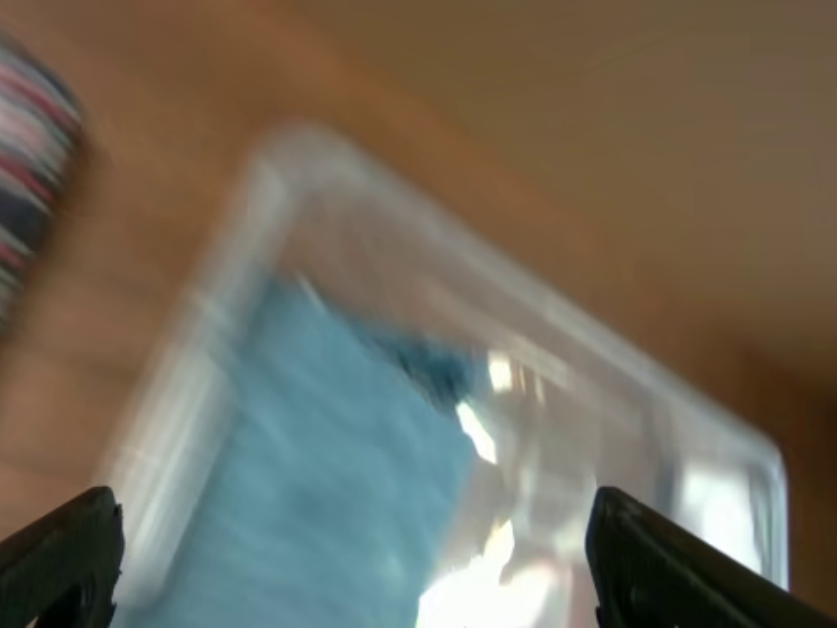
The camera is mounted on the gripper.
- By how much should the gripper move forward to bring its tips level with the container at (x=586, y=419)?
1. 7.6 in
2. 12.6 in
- 2.
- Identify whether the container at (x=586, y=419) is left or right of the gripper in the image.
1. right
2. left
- 1.
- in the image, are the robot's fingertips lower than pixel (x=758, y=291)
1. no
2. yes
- 2.
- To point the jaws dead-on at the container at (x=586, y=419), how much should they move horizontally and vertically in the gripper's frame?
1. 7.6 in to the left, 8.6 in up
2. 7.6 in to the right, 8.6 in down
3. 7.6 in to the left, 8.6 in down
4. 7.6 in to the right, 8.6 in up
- 2.
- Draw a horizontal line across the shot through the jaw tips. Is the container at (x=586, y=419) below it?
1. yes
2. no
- 2.
